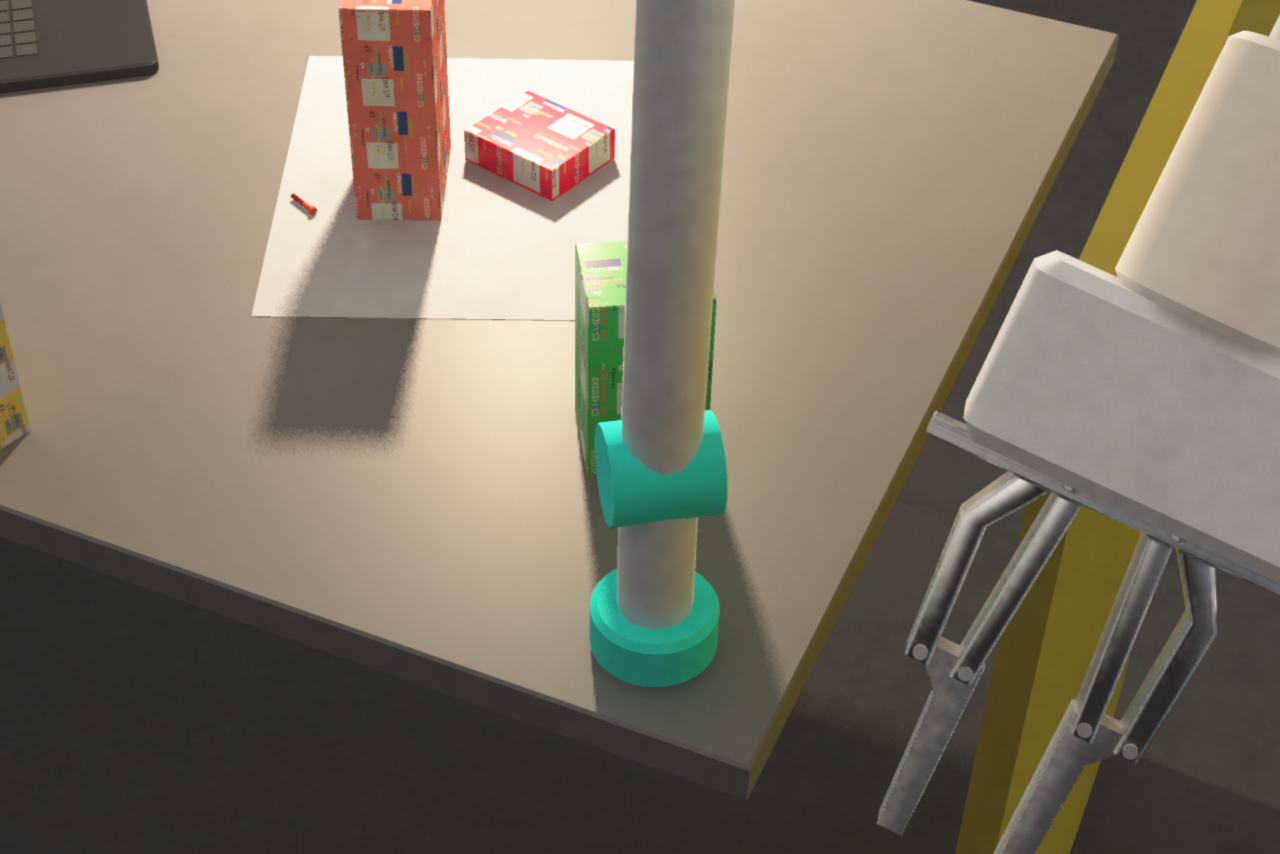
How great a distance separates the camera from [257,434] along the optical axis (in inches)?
51.19

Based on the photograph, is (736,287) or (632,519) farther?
(736,287)

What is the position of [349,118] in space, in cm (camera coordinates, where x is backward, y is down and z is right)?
(-142.2, -21.7, -20.5)

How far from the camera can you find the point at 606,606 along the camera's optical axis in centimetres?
114.4

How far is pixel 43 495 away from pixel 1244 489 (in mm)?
867

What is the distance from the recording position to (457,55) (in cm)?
165.7

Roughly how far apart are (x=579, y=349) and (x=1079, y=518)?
0.413m

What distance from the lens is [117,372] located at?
1.344 metres

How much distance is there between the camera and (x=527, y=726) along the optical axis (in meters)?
2.247

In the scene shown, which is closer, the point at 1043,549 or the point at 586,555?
the point at 1043,549

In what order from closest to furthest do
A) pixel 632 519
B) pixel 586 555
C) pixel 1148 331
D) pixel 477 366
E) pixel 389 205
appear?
pixel 1148 331 → pixel 632 519 → pixel 586 555 → pixel 477 366 → pixel 389 205

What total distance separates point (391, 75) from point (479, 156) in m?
0.143

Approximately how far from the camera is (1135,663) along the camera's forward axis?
7.670 feet

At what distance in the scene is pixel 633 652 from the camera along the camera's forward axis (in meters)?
1.124

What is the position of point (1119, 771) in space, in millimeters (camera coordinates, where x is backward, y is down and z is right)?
(-2217, 378, 526)

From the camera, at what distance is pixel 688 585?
112.2 centimetres

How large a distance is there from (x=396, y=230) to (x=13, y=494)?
1.166 feet
